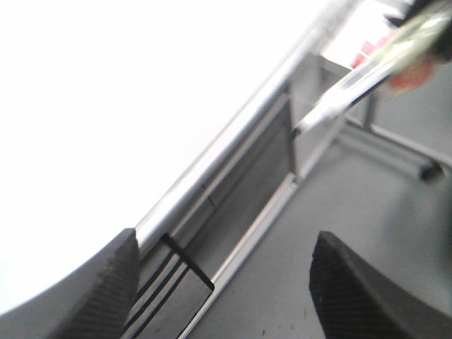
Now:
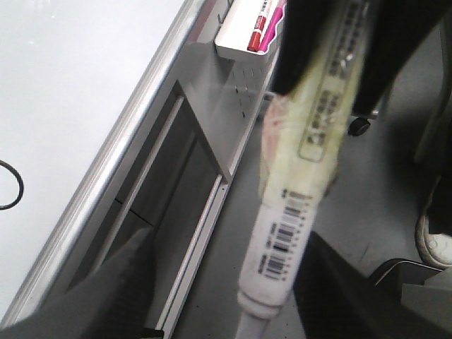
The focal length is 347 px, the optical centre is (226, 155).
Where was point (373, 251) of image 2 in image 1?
[416, 291]
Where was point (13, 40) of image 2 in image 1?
[206, 20]
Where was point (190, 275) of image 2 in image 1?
[246, 249]
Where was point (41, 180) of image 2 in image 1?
[197, 118]
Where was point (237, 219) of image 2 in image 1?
[288, 225]
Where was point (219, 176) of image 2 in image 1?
[291, 173]
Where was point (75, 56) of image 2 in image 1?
[238, 40]
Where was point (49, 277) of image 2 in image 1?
[186, 186]
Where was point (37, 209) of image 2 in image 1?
[190, 137]
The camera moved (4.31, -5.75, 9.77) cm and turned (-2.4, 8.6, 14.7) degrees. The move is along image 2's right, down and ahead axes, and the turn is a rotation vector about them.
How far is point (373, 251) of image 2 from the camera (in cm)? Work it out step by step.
Same point in image 1: (416, 291)
Lens distortion: small
With the camera's turn undone = (416, 291) rotated by (2.4, -8.6, -14.7) degrees = (375, 224)
Parallax in y = 224 - 251 = -27 px
Pixels from centre = 224 - 155 = 69 px
Depth = (focal length * move down - pixels from centre * move ahead) / parallax = (347 * (-5.75) - 69 * 9.77) / (-27) = (-1995.25 - 674.13) / (-27) = -2669.38 / (-27) = 98.9 cm
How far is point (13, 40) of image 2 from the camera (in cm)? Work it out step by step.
Same point in image 1: (206, 20)
Lens distortion: small
With the camera's turn undone = (206, 20) rotated by (2.4, -8.6, -14.7) degrees = (115, 16)
Parallax in x = 115 - 13 = 102 px
Pixels from centre = 115 - 226 = -111 px
Depth = (focal length * move right - pixels from centre * move ahead) / parallax = (347 * 4.31 - (-111) * 9.77) / 102 = (1495.57 - (-1084.47)) / 102 = 2580.04 / 102 = 25.3 cm
